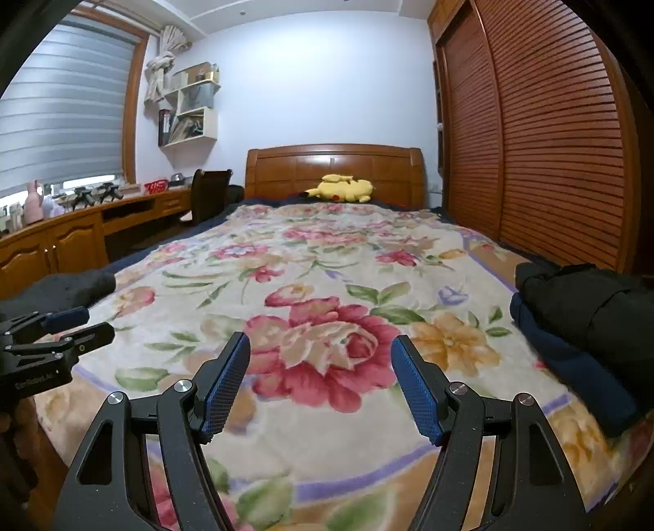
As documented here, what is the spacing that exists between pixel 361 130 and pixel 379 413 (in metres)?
2.092

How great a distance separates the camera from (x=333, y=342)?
1.193 feet

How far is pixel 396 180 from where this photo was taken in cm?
183.6

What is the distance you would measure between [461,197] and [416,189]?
22.00 inches

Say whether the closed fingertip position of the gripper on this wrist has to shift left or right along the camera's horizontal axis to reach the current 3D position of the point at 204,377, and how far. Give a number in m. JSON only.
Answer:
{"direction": "left", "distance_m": 0.043}

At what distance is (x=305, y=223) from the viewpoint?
132.8cm

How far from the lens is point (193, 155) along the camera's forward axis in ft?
6.750

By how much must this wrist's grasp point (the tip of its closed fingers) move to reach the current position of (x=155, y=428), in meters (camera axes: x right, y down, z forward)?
(-0.055, 0.016, -0.071)

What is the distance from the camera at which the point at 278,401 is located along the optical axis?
247 mm

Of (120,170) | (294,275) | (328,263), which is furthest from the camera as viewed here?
(120,170)

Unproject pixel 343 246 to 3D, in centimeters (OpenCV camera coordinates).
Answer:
(8.6, -8.7, 86.4)

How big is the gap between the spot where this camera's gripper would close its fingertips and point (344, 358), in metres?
0.218

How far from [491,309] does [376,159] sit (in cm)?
172.0

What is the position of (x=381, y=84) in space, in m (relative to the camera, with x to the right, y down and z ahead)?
(0.537, -1.584, 1.658)

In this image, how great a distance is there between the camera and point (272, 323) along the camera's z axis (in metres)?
0.420

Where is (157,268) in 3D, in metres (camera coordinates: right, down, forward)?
(-0.513, -0.007, 0.685)

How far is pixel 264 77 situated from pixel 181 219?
57.77 inches

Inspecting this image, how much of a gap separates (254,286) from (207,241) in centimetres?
56.3

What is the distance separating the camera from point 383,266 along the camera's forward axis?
66.3cm

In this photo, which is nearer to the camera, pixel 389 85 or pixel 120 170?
pixel 120 170

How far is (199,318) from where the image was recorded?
16.76 inches

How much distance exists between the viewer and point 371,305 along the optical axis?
47.2 cm

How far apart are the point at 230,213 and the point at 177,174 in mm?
1057

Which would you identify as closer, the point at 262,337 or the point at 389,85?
the point at 262,337

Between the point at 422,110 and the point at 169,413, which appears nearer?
the point at 169,413

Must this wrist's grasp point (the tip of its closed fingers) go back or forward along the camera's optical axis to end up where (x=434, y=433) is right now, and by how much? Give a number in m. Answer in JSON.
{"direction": "back", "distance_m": 0.068}

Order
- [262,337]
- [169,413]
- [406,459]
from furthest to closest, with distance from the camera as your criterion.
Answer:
[262,337] → [406,459] → [169,413]
